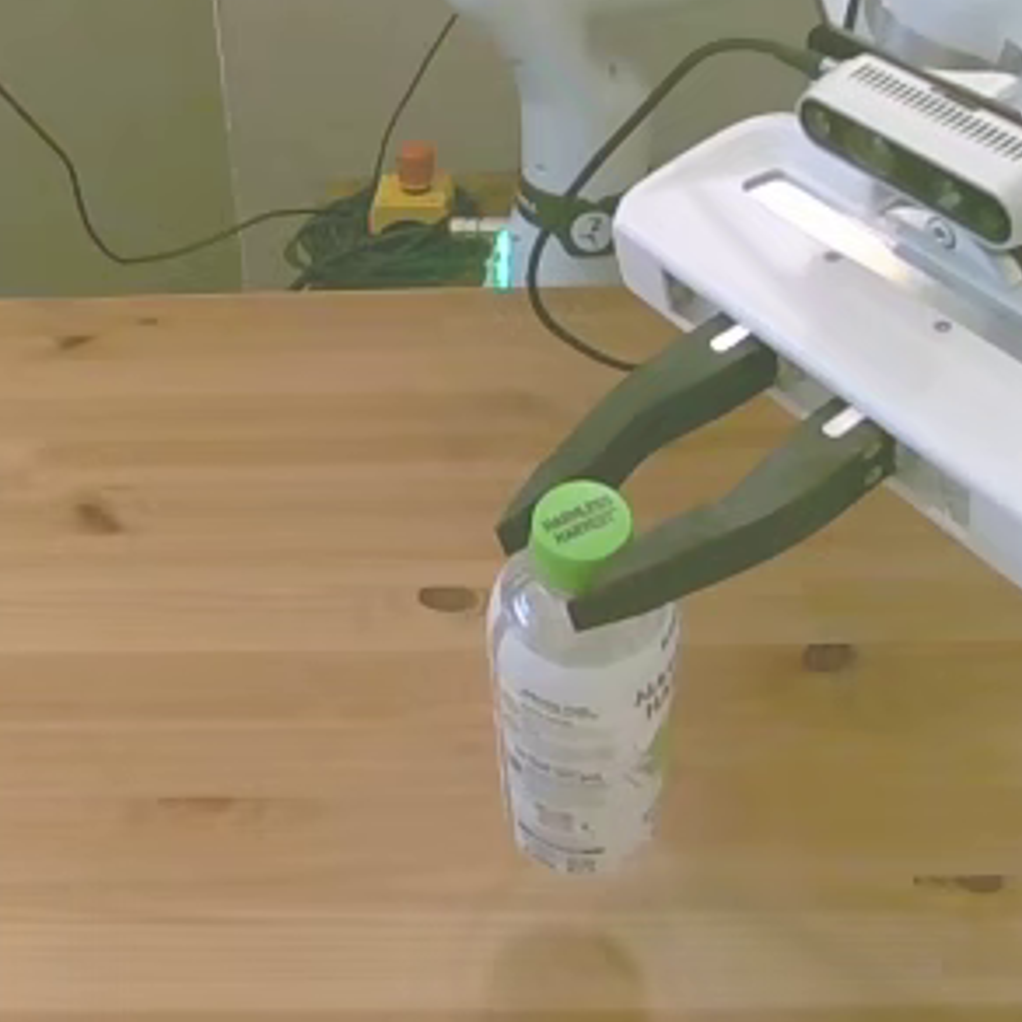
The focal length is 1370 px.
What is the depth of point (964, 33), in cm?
46.8
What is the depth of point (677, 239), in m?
0.458
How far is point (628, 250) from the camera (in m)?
0.479
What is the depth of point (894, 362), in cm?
39.6
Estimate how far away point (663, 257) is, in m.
0.459
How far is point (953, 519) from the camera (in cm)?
38.8
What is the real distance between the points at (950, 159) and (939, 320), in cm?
5.6
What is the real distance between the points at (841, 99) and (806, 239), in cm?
5.6
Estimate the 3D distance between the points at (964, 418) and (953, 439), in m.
0.008
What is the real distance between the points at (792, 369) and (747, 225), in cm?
5.1
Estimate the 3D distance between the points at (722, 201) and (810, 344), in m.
0.076
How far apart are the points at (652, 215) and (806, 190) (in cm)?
5.1
